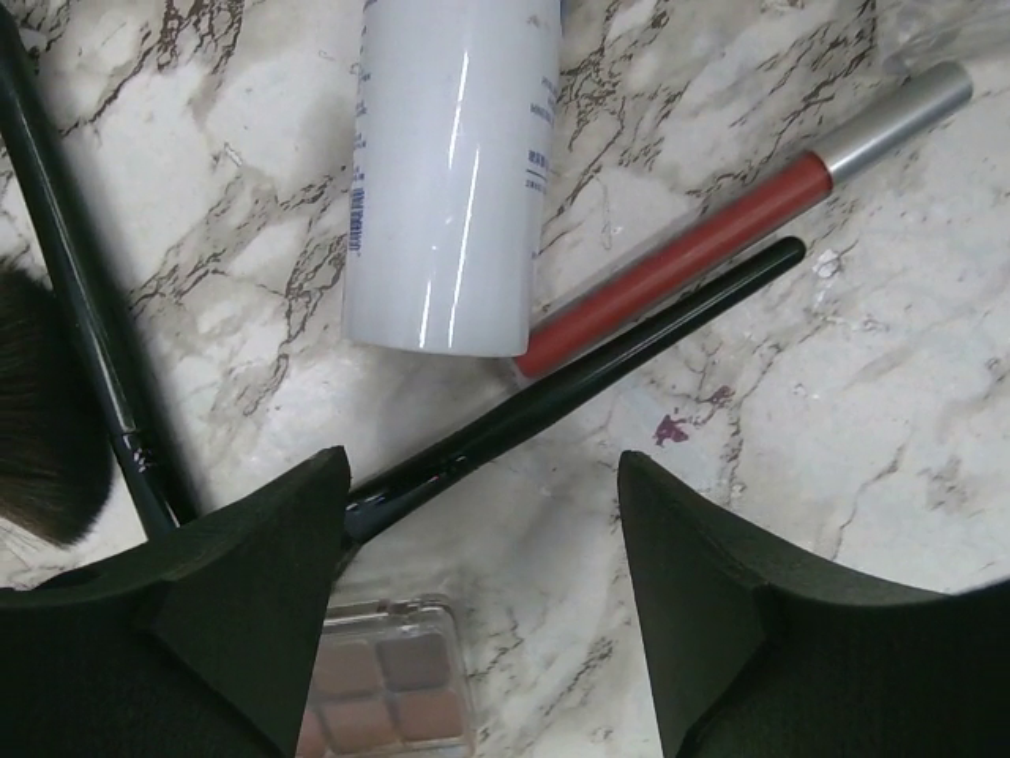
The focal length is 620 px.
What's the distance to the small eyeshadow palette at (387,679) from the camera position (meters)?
Roughly 0.177 m from the viewpoint.
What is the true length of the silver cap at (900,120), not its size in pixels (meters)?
It's about 0.044 m long.
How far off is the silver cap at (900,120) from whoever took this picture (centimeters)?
Estimated at 15.6 cm.
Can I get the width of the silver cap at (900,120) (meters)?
Close to 0.012 m.
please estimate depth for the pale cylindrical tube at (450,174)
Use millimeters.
It's roughly 124 mm from the lens.
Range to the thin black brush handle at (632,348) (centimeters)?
Depth: 16.4 cm.
